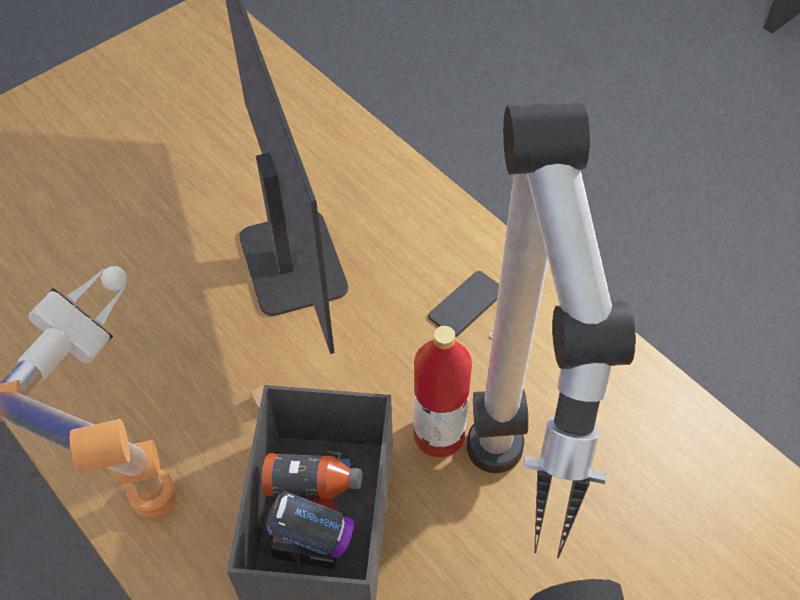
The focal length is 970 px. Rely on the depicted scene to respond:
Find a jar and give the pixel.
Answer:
[309, 525]

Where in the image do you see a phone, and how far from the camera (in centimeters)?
[466, 303], 180.6 centimeters

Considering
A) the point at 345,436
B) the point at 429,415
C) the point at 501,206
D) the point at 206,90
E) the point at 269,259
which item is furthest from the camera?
the point at 501,206

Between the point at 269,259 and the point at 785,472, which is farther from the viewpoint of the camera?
the point at 269,259

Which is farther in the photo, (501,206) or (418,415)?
(501,206)

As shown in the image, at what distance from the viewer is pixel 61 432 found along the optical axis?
128.0 centimetres

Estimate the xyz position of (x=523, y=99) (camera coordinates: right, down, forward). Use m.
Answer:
(0.403, -0.654, 3.179)

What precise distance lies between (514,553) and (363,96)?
1.992 metres

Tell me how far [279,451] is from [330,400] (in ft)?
0.569

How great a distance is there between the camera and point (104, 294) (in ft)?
6.021

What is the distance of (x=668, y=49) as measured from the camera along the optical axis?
3.312 metres

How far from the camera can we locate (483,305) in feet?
5.916

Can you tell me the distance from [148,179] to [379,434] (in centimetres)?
77.7

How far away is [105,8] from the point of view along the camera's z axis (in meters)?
3.462

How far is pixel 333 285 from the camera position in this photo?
183.0 cm

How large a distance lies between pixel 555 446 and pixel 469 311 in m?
0.692

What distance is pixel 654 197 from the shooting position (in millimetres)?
2934

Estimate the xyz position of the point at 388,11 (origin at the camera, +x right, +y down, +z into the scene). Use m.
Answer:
(-0.041, -1.018, 3.439)

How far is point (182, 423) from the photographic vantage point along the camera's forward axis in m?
1.677
